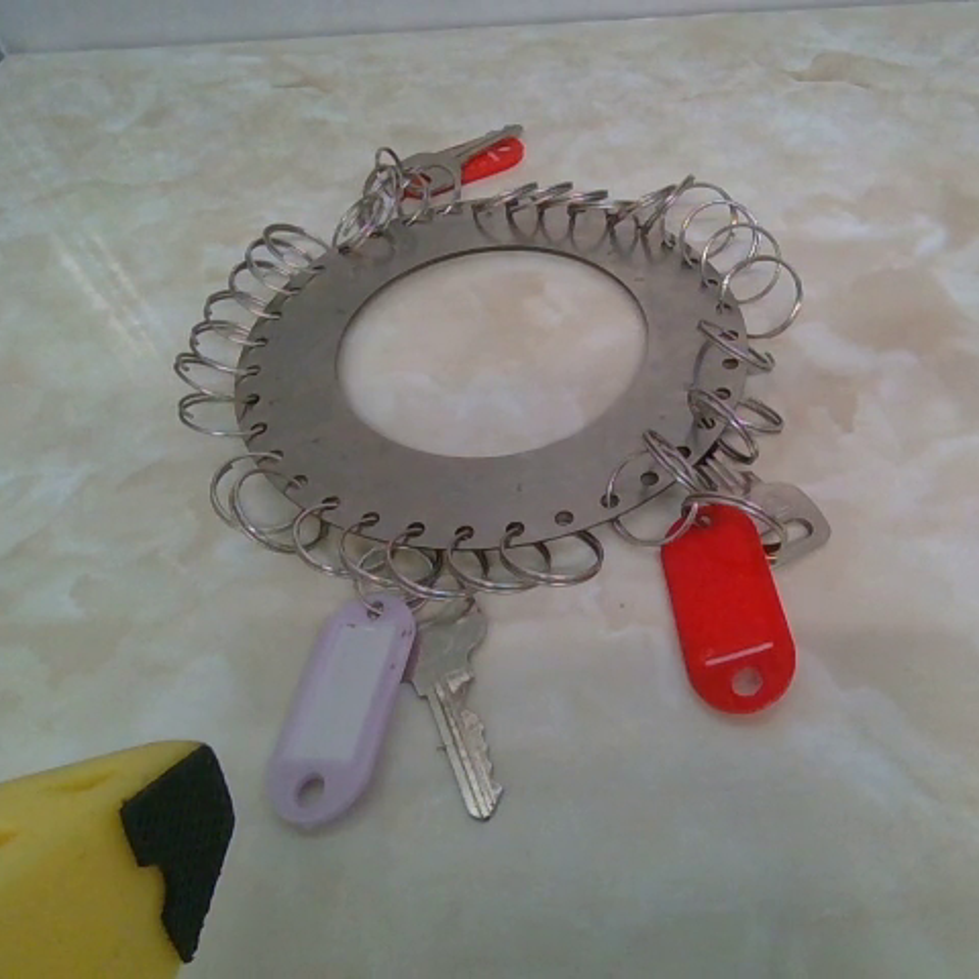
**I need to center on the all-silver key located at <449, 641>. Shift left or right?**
Looks like left.

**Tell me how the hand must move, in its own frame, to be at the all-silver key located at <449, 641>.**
The fingertips will meet the all-silver key located at <449, 641> after a gripper-frame move of 3.6 cm to the left, 3.1 cm down and 7.1 cm forward.

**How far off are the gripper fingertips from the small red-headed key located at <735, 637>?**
The gap is 7.4 cm.

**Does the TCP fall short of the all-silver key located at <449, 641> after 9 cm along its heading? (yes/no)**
no

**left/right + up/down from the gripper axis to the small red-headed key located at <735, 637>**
The gripper should go 2.4 cm to the right and 2.6 cm down.

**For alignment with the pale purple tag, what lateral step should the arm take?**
Probably 5.8 cm to the left.

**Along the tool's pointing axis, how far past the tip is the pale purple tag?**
About 4.8 cm.

